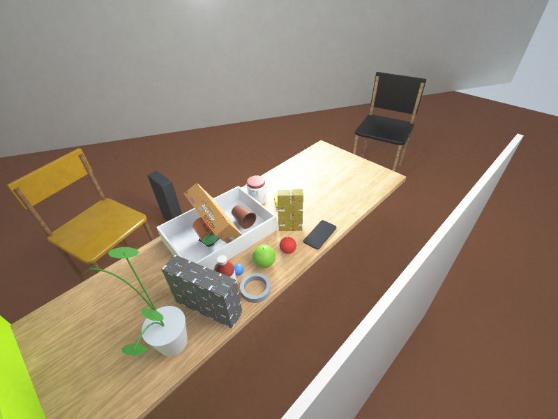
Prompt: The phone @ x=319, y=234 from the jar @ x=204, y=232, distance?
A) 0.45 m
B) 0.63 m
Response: A)

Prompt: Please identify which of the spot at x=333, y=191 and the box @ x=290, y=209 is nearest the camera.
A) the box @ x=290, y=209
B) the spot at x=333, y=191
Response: A)

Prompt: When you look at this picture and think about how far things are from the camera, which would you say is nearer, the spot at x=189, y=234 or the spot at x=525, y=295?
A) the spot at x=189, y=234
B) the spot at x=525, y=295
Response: A)

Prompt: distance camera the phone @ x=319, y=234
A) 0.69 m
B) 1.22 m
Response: B)

